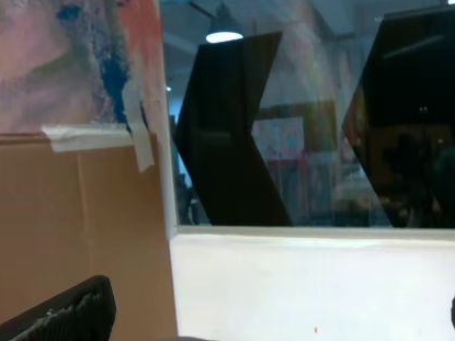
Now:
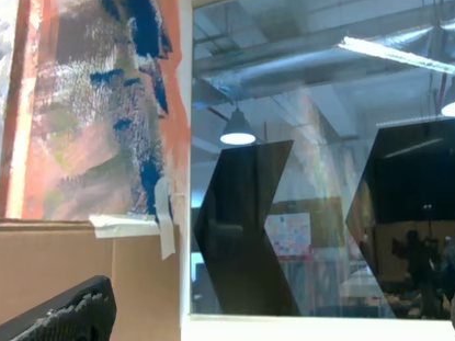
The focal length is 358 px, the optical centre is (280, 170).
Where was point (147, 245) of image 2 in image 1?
[119, 157]
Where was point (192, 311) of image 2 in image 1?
[179, 223]
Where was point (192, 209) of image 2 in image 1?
[170, 116]
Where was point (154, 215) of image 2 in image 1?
[124, 123]
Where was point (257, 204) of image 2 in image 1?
[245, 109]
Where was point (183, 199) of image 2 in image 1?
[159, 104]
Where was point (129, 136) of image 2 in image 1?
[81, 28]
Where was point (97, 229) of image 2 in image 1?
[53, 142]
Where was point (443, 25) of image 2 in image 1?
out of view
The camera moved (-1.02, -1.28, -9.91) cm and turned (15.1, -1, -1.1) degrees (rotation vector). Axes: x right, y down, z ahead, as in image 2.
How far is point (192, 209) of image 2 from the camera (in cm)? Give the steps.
Match in image 1: (170, 116)
Lens distortion: small
Without the rotation = (170, 116) rotated by (-15.1, 1, 1.1) degrees = (178, 209)
Shift in x = 178 - 192 = -14 px
Pixels from centre = 178 - 280 = -102 px
Depth = (focal length * move right - pixels from centre * move ahead) / shift = (358 * (-1.02) - (-102) * (-9.91)) / (-14) = (-365.16 - 1010.82) / (-14) = -1375.98 / (-14) = 98.3 cm
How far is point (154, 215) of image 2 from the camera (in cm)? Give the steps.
Match in image 1: (124, 123)
Lens distortion: small
Without the rotation = (124, 123) rotated by (-15.1, 1, 1.1) degrees = (132, 215)
Shift in x = 132 - 154 = -22 px
Pixels from centre = 132 - 280 = -148 px
Depth = (focal length * move right - pixels from centre * move ahead) / shift = (358 * (-1.02) - (-148) * (-9.91)) / (-22) = (-365.16 - 1466.68) / (-22) = -1831.84 / (-22) = 83.3 cm
